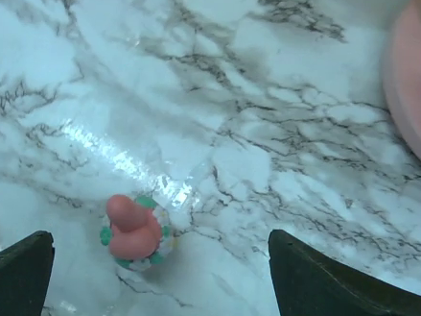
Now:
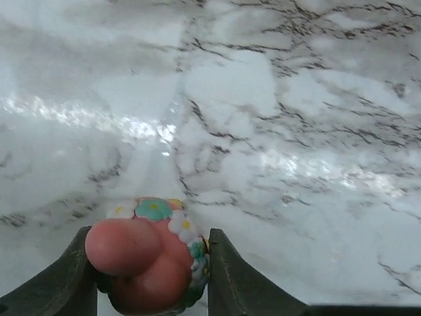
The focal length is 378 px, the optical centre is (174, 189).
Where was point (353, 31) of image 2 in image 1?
[329, 157]
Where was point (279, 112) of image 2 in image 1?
[267, 192]
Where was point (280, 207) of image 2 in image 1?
[249, 253]
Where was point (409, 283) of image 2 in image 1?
out of view
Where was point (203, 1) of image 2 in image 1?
[241, 109]
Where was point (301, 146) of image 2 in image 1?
[274, 218]
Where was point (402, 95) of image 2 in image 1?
[349, 207]
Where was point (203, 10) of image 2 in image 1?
[239, 114]
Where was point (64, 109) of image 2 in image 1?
[133, 145]
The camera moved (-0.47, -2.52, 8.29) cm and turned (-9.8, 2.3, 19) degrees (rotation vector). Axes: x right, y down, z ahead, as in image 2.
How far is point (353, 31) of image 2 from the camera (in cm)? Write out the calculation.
Match in image 1: (329, 157)
Lens distortion: small
Corrected for the turn = (329, 157) rotated by (9.8, -2.3, -19) degrees = (288, 44)
Disparity in x = 288 - 353 = -65 px
Pixels from centre = 288 - 174 = 114 px
Depth = (focal length × move right - pixels from centre × move ahead) / disparity = (378 × (-0.47) - 114 × 8.29) / (-65) = (-177.66 - 945.06) / (-65) = -1122.72 / (-65) = 17.3 cm
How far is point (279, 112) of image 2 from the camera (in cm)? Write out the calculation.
Match in image 1: (267, 192)
Lens distortion: small
Corrected for the turn = (267, 192) rotated by (9.8, -2.3, -19) degrees = (238, 100)
Disparity in x = 238 - 279 = -41 px
Pixels from centre = 238 - 174 = 64 px
Depth = (focal length × move right - pixels from centre × move ahead) / disparity = (378 × (-0.47) - 64 × 8.29) / (-41) = (-177.66 - 530.56) / (-41) = -708.22 / (-41) = 17.3 cm
